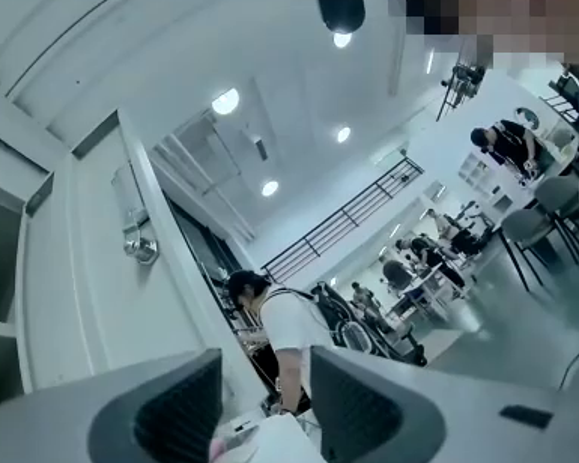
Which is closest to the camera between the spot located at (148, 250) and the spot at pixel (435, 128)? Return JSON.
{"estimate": "spot located at (148, 250)"}
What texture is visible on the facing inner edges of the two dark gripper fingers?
The inner edges have a ridged, tooth-like texture.
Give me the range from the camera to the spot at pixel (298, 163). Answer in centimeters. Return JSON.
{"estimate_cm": 593.7}
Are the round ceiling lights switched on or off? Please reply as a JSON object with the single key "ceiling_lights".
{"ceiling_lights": "on"}
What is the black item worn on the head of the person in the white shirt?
It is a cap.
